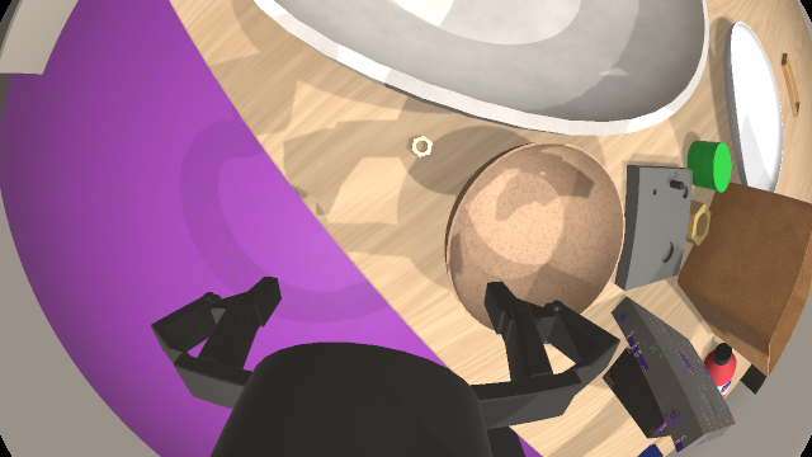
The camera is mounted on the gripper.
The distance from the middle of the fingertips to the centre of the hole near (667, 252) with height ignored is 21.3 centimeters.
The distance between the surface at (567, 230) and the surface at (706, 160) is 14.6 centimeters.
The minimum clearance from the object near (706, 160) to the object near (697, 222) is 1.3 centimeters.
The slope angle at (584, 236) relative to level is 60°.
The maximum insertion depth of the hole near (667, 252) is 0.4 centimeters.
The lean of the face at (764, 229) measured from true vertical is 0°.
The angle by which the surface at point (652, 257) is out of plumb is 90°.
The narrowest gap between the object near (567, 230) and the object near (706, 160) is 12.7 centimeters.
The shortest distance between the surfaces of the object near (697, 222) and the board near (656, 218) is 0.4 centimeters.
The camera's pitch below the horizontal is 75°.
